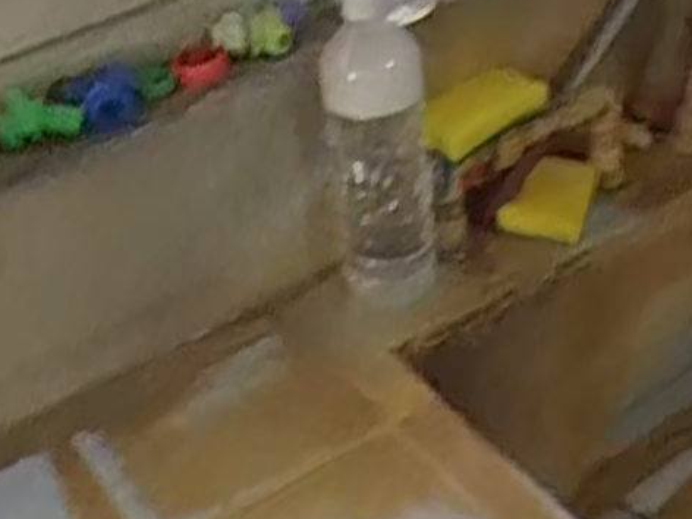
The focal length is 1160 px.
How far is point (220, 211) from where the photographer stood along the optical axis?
2.920ft

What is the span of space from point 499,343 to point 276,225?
0.769 ft

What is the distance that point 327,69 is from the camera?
32.85 inches

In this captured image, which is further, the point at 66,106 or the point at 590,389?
the point at 590,389

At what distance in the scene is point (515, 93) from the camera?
36.69 inches

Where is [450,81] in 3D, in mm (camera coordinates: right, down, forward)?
(82, -139, 905)

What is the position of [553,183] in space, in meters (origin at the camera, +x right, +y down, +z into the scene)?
(0.179, -0.065, 0.998)

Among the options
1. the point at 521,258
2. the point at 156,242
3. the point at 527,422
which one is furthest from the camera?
the point at 527,422

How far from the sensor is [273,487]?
81.1 centimetres

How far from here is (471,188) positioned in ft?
3.20

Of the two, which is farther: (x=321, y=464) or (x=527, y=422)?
(x=527, y=422)

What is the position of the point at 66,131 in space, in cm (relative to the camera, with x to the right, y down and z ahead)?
(-19.6, -9.0, 81.5)

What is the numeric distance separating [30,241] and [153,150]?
0.11 meters

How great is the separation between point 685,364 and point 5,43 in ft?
2.34

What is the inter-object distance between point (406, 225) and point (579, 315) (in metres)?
0.21

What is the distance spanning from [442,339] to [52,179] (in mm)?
347

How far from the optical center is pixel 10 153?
0.80m

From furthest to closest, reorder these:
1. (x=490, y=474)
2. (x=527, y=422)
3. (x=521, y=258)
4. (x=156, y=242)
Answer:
(x=527, y=422), (x=521, y=258), (x=156, y=242), (x=490, y=474)

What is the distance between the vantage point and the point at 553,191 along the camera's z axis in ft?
3.27

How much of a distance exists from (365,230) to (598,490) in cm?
44.1

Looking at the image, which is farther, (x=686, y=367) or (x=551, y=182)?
(x=686, y=367)

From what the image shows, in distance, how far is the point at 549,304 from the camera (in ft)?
3.24

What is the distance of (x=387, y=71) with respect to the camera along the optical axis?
83.0 centimetres
